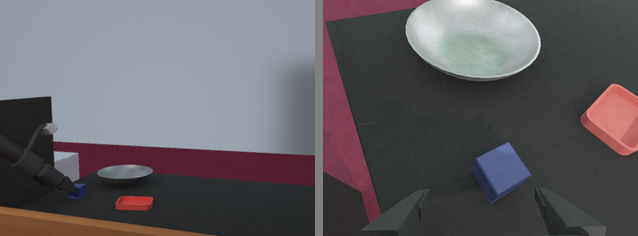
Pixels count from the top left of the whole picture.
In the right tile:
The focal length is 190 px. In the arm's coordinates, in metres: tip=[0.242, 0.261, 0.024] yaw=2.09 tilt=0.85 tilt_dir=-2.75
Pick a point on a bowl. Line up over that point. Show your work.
Bowl: pixel (473, 38)
Going straight down, the gripper lands at: (478, 197)
Gap right in the picture ≈ -0.007 m
Gap up in the picture ≈ 0.240 m
Picture right, in the arm's axes = (cos(yaw), sin(yaw)) = (cos(2.09), sin(2.09)) = (-0.496, 0.868)
Picture up, in the arm's axes = (-sin(yaw), cos(yaw)) = (-0.868, -0.496)
Move = gap right × picture right + gap up × picture up = -0.007 × (-0.496, 0.868) + 0.240 × (-0.868, -0.496) = (-0.205, -0.125) m
Goal = tip + move = (0.242, 0.261) + (-0.205, -0.125) = (0.037, 0.136) m
Length of the move = √((-0.205)² + (-0.125)²) = 0.240 m
Lined up before moving (within 0.02 m)? 0.240 ≥ 0.02, so no
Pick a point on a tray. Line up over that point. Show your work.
Tray: pixel (614, 119)
Going straight down, the gripper lands at: (478, 197)
Gap right in the picture ≈ 0.183 m
Gap up in the picture ≈ 0.098 m
Picture right, in the arm's axes = (cos(yaw), sin(yaw)) = (cos(2.09), sin(2.09)) = (-0.496, 0.868)
Picture up, in the arm's axes = (-sin(yaw), cos(yaw)) = (-0.868, -0.496)
Move = gap right × picture right + gap up × picture up = 0.183 × (-0.496, 0.868) + 0.098 × (-0.868, -0.496) = (-0.176, 0.110) m
Goal = tip + move = (0.242, 0.261) + (-0.176, 0.110) = (0.066, 0.371) m
Length of the move = √((-0.176)² + 0.110²) = 0.208 m
Lined up before moving (within 0.02 m)? 0.208 ≥ 0.02, so no
